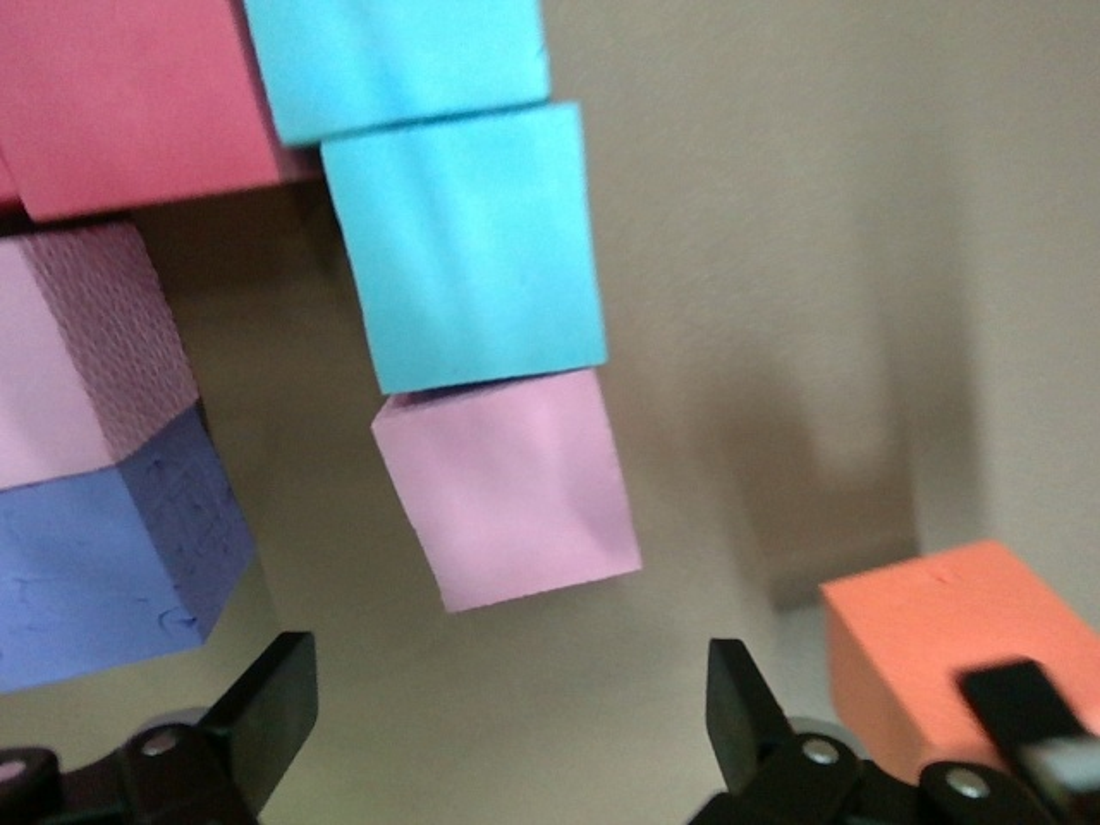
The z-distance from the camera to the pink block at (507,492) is 17.9 cm.
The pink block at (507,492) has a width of 5.9 cm.
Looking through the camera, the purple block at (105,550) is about 18.3 cm away.
